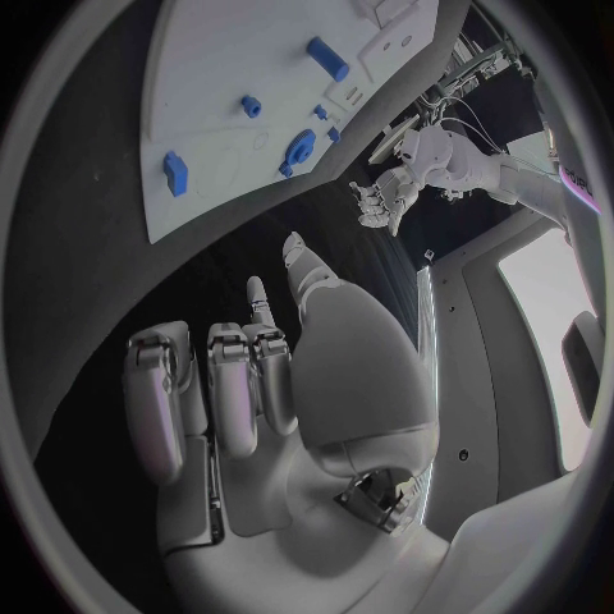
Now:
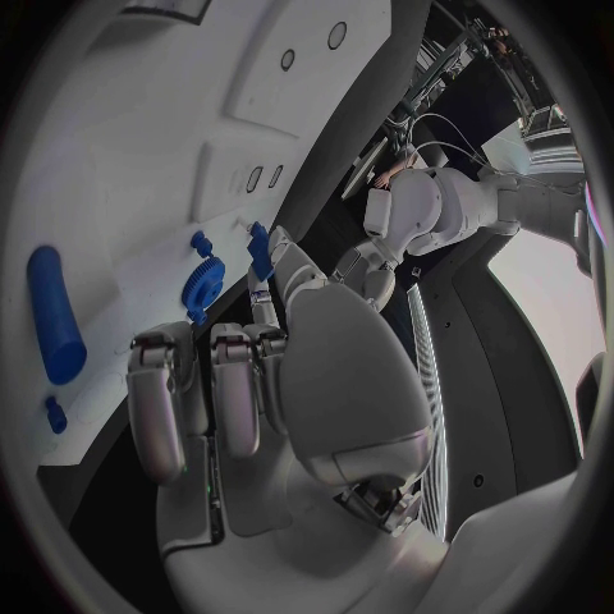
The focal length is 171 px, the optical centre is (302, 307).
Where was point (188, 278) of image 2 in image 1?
[298, 133]
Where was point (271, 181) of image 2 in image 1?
[355, 100]
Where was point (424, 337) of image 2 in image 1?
[427, 316]
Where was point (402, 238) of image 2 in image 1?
[424, 166]
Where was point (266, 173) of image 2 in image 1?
[356, 93]
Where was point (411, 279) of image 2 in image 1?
[423, 261]
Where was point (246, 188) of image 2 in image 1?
[347, 96]
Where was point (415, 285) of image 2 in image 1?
[426, 268]
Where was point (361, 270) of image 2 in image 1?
[394, 185]
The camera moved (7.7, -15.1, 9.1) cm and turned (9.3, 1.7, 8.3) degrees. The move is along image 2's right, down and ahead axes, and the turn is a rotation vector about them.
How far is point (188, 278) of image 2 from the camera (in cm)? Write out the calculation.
In image 1: (298, 133)
Lens distortion: too large to triangulate
Estimated depth ≈ 15.5 cm
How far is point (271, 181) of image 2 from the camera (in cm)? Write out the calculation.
In image 1: (355, 100)
Lens distortion: too large to triangulate
Estimated depth ≈ 16.5 cm
